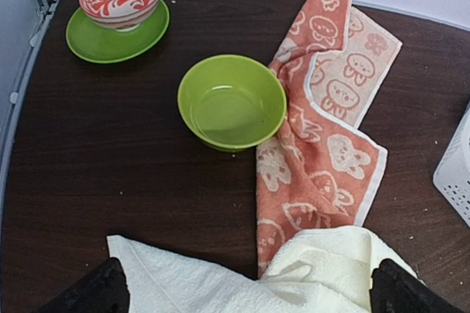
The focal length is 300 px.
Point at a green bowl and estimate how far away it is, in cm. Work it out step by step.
Position in the image: (231, 98)
Edges: (209, 57), (253, 145)
Span in the image = sqrt((253 - 209)**2 + (145 - 57)**2) = 98 px
Actual span ~ 11.0 cm
Depth = focal length * actual span / span in the image = 300 * 11.0 / 98 = 33.7 cm
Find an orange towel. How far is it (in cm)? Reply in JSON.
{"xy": [320, 170], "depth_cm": 32.4}
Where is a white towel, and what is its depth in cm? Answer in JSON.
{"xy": [314, 285], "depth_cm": 25.2}
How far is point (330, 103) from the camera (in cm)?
38.2
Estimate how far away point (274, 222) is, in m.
0.292
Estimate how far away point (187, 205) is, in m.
0.297
